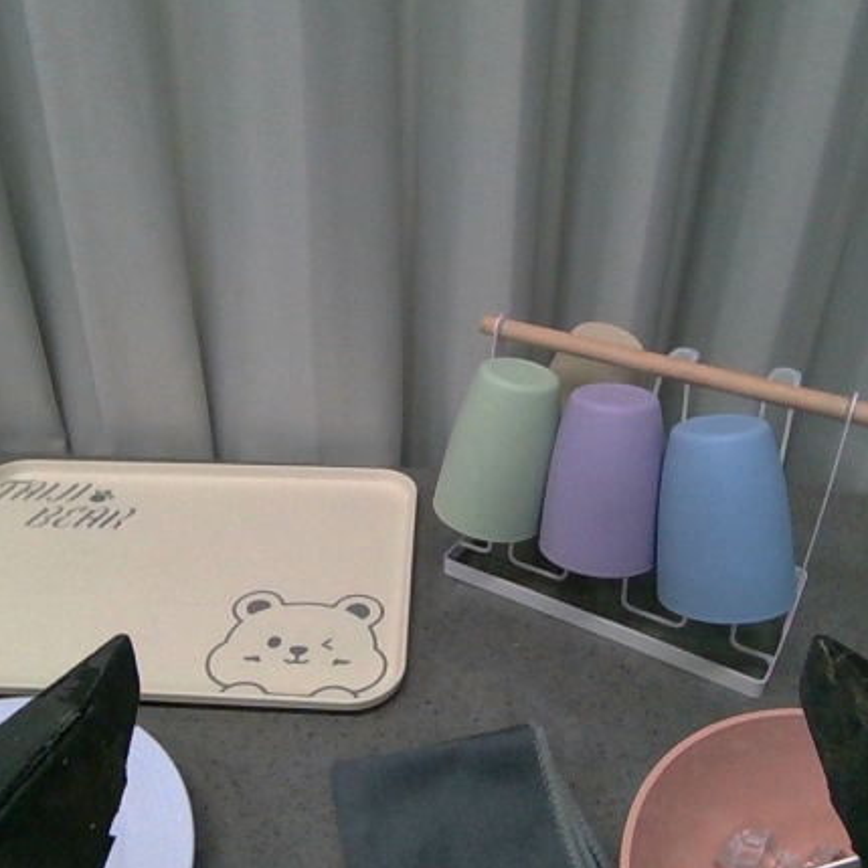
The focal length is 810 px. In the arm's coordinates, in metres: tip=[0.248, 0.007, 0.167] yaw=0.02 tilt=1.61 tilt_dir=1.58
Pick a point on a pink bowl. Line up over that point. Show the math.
Pink bowl: pixel (690, 788)
Spot straight below the gripper: below the picture
Error right in the picture ≈ 0.118 m
Error up in the picture ≈ 0.167 m
Picture right, in the arm's axes = (cos(yaw), sin(yaw)) = (cos(0.02), sin(0.02)) = (1.000, 0.020)
Picture up, in the arm's axes = (-sin(yaw), cos(yaw)) = (-0.020, 1.000)
Move = error right · picture right + error up · picture up = 0.118 · (1.000, 0.020) + 0.167 · (-0.020, 1.000) = (0.115, 0.169) m
Target = tip + move = (0.248, 0.007) + (0.115, 0.169) = (0.363, 0.176) m
Distance to move = √(0.115² + 0.169²) = 0.204 m
Already lined up (within 0.02 m)? 0.204 ≥ 0.02, so no
